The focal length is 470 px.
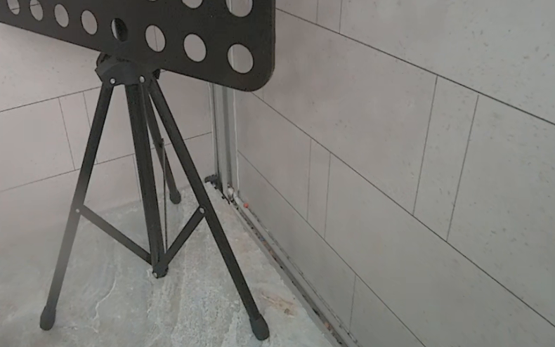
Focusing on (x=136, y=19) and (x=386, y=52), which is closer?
(x=136, y=19)

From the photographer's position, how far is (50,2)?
1.433ft

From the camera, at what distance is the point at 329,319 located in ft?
2.239

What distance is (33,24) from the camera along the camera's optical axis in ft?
1.532

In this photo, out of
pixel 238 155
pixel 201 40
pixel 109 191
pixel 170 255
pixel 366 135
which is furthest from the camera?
pixel 238 155

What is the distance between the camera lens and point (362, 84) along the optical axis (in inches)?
19.82

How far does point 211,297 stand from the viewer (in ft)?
2.013

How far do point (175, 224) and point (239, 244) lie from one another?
0.366 feet

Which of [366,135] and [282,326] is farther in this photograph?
[282,326]

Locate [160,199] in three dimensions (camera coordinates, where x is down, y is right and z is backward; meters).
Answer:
(0.040, -0.192, -0.753)

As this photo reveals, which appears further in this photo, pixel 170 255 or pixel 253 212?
pixel 253 212

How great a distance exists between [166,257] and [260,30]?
343 millimetres

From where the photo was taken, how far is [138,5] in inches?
15.11

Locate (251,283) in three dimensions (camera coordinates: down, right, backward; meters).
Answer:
(0.130, -0.040, -0.635)

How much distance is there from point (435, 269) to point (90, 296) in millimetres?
403

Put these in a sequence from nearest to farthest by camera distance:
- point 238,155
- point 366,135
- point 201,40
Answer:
point 201,40
point 366,135
point 238,155

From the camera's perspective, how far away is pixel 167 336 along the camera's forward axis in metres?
0.565

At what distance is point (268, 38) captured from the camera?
0.345 m

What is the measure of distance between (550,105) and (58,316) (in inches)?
21.36

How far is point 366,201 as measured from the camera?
0.558 metres

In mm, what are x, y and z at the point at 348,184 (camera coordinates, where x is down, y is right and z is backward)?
(10, 73, -573)

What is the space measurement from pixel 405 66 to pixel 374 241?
193 mm

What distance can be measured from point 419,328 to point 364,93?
0.743 ft
